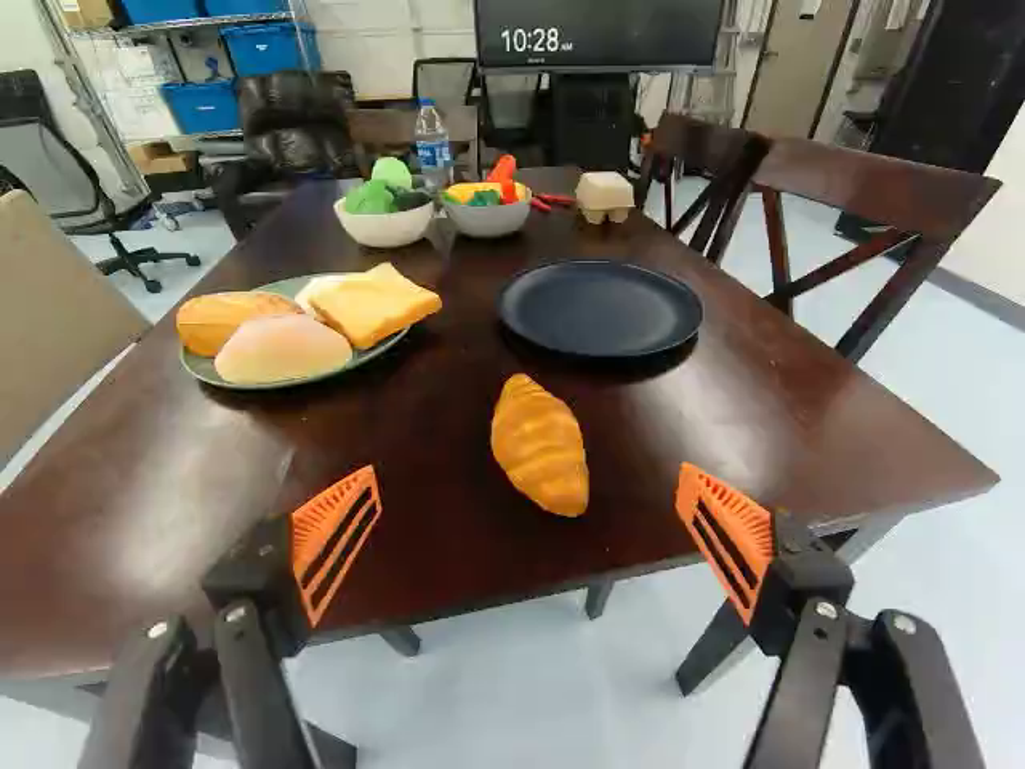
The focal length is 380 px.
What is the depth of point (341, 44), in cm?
283.1
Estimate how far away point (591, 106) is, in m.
3.128
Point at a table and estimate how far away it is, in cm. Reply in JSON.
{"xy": [434, 547], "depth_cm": 25.6}
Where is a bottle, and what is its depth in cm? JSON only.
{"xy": [434, 148], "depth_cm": 63.9}
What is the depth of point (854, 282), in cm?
223.7
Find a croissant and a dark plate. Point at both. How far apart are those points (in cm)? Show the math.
Croissant: pixel (540, 447), depth ≈ 27.0 cm
Dark plate: pixel (601, 310), depth ≈ 49.3 cm
Gap across the image ≈ 17.3 cm
Depth gap = 49.3 − 27.0 = 22.3 cm
Distance = √(gap across the image² + depth gap²) = √(17.3² + 22.3²) = 28.2 cm
